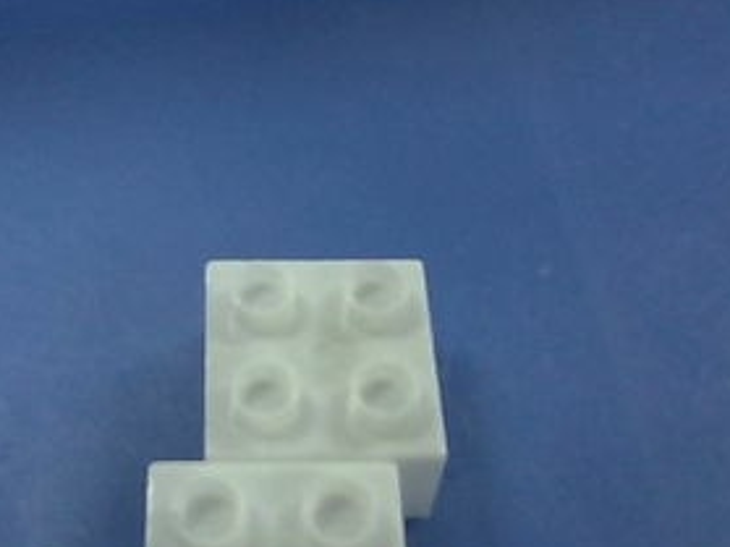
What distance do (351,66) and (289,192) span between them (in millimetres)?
33

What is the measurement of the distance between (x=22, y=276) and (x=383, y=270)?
0.206 ft

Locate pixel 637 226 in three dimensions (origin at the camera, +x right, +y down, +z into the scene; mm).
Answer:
(46, -8, 213)

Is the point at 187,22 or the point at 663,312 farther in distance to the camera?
the point at 187,22

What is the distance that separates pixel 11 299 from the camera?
19.3cm

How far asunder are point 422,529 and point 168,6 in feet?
0.379

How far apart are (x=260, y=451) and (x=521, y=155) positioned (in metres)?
0.085

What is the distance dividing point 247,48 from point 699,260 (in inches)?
3.54

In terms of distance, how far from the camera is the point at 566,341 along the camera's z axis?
0.651 feet

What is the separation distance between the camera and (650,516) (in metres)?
0.182

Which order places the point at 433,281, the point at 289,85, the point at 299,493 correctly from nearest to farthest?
the point at 299,493 < the point at 433,281 < the point at 289,85

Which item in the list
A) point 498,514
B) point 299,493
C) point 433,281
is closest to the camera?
point 299,493

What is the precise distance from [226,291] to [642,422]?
0.067 m

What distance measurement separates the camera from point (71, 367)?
18.7 cm

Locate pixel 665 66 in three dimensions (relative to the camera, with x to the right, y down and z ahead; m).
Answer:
(0.056, -0.039, 0.235)

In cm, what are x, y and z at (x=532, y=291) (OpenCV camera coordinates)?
(2.7, 0.3, 20.3)

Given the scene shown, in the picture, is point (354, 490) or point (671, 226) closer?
point (354, 490)

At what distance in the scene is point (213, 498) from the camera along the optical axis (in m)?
0.154

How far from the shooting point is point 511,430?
188 millimetres

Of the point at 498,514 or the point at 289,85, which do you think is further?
the point at 289,85

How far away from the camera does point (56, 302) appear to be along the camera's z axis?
0.194m

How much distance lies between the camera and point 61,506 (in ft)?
0.572

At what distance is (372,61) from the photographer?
9.06 inches
